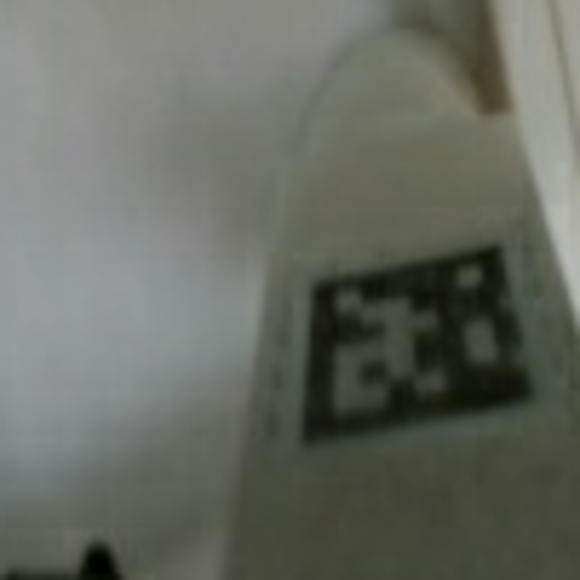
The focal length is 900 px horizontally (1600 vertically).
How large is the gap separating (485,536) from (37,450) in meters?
0.105

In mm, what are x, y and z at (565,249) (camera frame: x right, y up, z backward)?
(37, 3, -118)

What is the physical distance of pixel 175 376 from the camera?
153mm

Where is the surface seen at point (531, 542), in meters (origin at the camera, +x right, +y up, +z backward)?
(0.018, -0.011, -0.066)

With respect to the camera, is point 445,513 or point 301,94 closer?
point 445,513

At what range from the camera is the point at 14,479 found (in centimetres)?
15.9

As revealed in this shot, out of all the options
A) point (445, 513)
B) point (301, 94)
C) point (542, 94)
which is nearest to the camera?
point (445, 513)

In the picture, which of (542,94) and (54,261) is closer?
(542,94)

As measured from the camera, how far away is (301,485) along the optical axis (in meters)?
0.076

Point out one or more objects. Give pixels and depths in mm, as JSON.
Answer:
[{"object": "leg", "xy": [422, 381], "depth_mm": 78}]

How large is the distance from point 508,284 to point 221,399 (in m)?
0.082

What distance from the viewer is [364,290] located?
83 mm

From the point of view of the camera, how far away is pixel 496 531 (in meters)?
0.067

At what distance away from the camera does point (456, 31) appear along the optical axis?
137mm

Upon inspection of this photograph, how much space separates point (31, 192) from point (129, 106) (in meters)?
0.017

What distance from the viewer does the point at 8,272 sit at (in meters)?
0.151

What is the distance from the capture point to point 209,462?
0.156m
